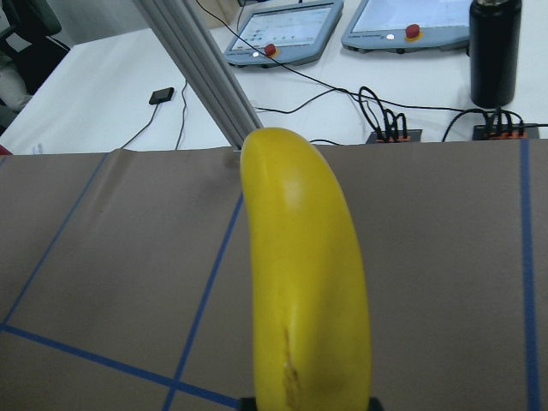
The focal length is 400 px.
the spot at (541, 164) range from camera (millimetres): 494
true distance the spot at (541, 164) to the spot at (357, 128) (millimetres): 355
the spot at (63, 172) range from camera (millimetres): 911
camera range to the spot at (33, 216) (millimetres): 856
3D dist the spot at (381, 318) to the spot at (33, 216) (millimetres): 766
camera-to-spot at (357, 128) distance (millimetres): 789
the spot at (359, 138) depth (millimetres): 772
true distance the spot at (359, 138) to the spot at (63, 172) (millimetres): 669
